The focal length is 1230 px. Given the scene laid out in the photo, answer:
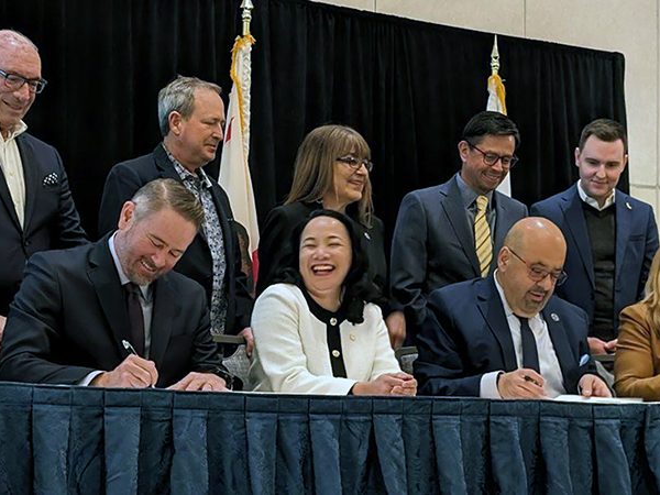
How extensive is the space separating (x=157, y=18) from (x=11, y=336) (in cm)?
267

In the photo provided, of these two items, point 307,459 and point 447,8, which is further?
point 447,8

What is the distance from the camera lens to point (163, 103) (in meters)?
4.02

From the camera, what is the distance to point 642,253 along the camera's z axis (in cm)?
465

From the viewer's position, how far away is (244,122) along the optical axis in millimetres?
5292

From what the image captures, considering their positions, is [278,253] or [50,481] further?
[278,253]

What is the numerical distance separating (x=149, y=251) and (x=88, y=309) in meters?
0.21

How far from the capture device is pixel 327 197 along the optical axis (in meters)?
4.02

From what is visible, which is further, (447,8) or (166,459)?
(447,8)

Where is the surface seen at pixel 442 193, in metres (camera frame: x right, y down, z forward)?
(0.40, -0.19, 4.39)

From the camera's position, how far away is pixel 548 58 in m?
6.48

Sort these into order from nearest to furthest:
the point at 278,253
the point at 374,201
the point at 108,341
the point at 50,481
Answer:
the point at 50,481, the point at 108,341, the point at 278,253, the point at 374,201

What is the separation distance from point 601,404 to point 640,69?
4.50 meters

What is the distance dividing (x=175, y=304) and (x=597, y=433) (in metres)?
1.16

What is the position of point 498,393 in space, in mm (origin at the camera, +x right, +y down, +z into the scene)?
(453, 391, 3288)

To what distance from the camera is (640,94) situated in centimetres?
689

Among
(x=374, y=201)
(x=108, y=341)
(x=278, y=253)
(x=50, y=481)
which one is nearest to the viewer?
(x=50, y=481)

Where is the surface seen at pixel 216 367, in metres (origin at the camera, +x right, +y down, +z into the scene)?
(-0.31, 0.33, 3.32)

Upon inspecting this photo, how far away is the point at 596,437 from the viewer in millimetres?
2747

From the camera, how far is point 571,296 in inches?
181

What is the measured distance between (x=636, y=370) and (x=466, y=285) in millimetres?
598

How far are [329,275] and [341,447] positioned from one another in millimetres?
965

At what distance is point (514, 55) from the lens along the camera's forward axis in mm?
6383
